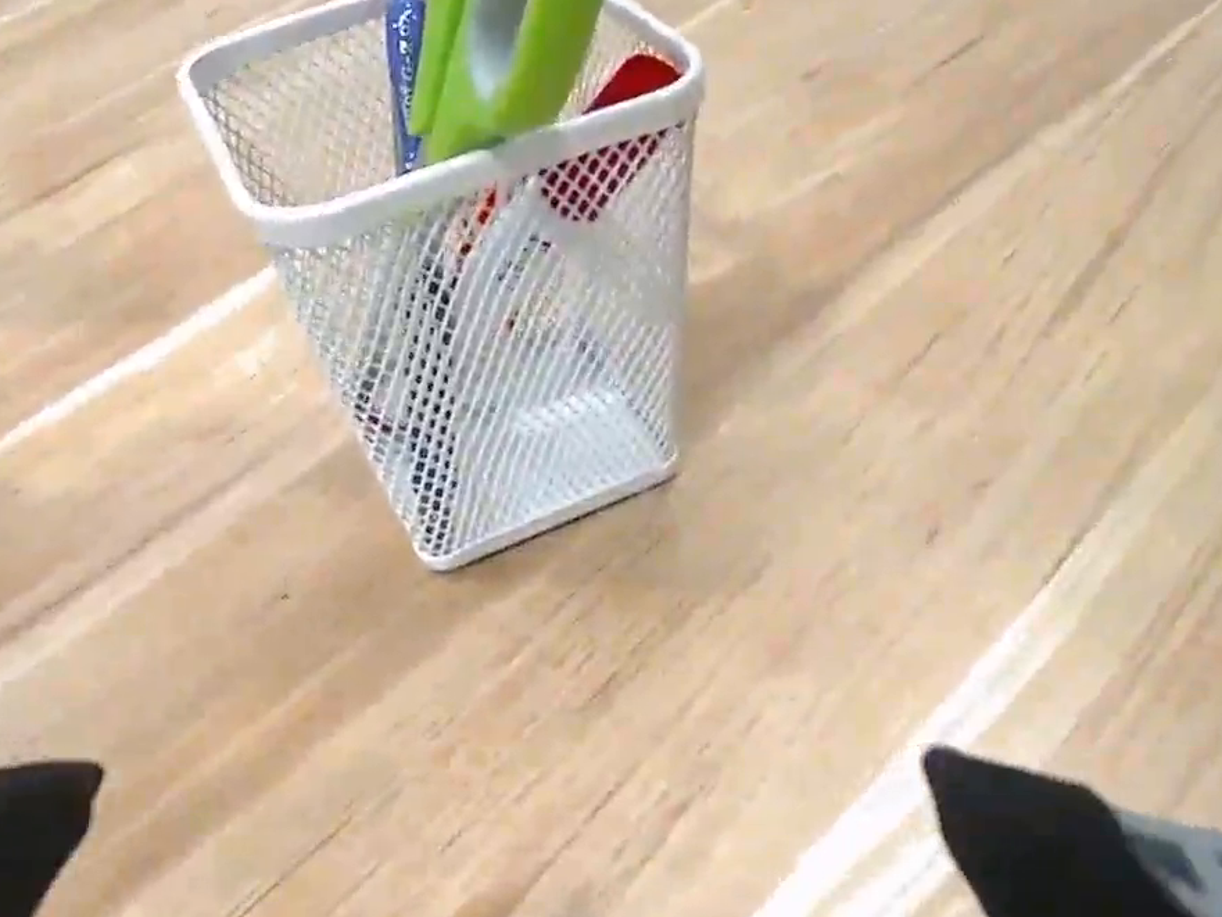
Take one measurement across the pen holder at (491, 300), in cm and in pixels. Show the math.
Actual size ≈ 8.4 cm
Edge pixels: (298, 321), (691, 153)
Apparent size = sqrt((691 - 298)^2 + (321 - 153)^2) = 427 px
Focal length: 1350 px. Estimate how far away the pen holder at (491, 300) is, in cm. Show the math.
Depth = focal length * actual size / apparent size = 1350 * 8.4 / 427 = 26.6 cm
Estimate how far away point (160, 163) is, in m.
0.528
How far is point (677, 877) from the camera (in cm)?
25.0
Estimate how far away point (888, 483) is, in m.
0.321
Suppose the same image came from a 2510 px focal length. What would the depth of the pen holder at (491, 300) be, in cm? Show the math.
Depth = focal length * actual size / apparent size = 2510 * 8.4 / 427 = 49.4 cm
